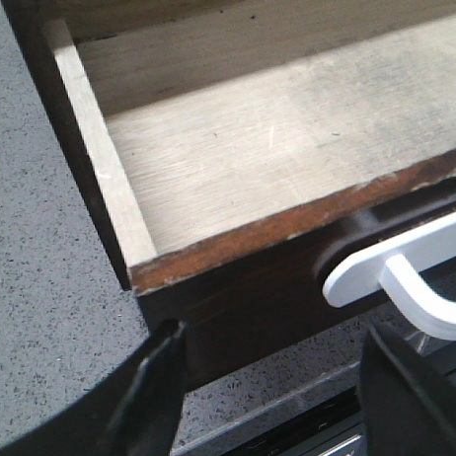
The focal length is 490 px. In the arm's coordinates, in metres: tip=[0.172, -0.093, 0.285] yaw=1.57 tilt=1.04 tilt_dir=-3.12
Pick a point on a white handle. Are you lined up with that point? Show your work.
White handle: pixel (442, 318)
Spot straight below the gripper: (274, 439)
Offset right in the image ≈ 0.050 m
Offset up in the image ≈ 0.022 m
Image right, in the arm's axes = (cos(yaw), sin(yaw)) = (cos(1.57), sin(1.57)) = (0.001, 1.000)
Image up, in the arm's axes = (-sin(yaw), cos(yaw)) = (-1.000, 0.001)
Move = offset right * image right + offset up * image up = 0.050 * (0.001, 1.000) + 0.022 * (-1.000, 0.001) = (-0.022, 0.050) m
New position = tip + move = (0.172, -0.093) + (-0.022, 0.050) = (0.150, -0.043) m
Distance to move = sqrt((-0.022)^2 + 0.050^2) = 0.055 m
Lined up (within 0.02 m)? 0.055 >= 0.02, so no
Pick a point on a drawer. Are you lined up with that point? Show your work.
Drawer: pixel (247, 140)
Spot straight below the gripper: (274, 439)
Offset right in the image ≈ -0.016 m
Offset up in the image ≈ 0.151 m
Image right, in the arm's axes = (cos(yaw), sin(yaw)) = (cos(1.57), sin(1.57)) = (0.001, 1.000)
Image up, in the arm's axes = (-sin(yaw), cos(yaw)) = (-1.000, 0.001)
Move = offset right * image right + offset up * image up = -0.016 * (0.001, 1.000) + 0.151 * (-1.000, 0.001) = (-0.151, -0.016) m
New position = tip + move = (0.172, -0.093) + (-0.151, -0.016) = (0.021, -0.109) m
Distance to move = sqrt((-0.151)^2 + (-0.016)^2) = 0.152 m
Lined up (within 0.02 m)? 0.152 >= 0.02, so no
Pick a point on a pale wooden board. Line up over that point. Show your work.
Pale wooden board: pixel (227, 142)
Spot straight below the gripper: (274, 439)
Offset right in the image ≈ -0.027 m
Offset up in the image ≈ 0.149 m
Image right, in the arm's axes = (cos(yaw), sin(yaw)) = (cos(1.57), sin(1.57)) = (0.001, 1.000)
Image up, in the arm's axes = (-sin(yaw), cos(yaw)) = (-1.000, 0.001)
Move = offset right * image right + offset up * image up = -0.027 * (0.001, 1.000) + 0.149 * (-1.000, 0.001) = (-0.149, -0.027) m
New position = tip + move = (0.172, -0.093) + (-0.149, -0.027) = (0.023, -0.120) m
Distance to move = sqrt((-0.149)^2 + (-0.027)^2) = 0.151 m
Lined up before moving (within 0.02 m)? 0.151 >= 0.02, so no
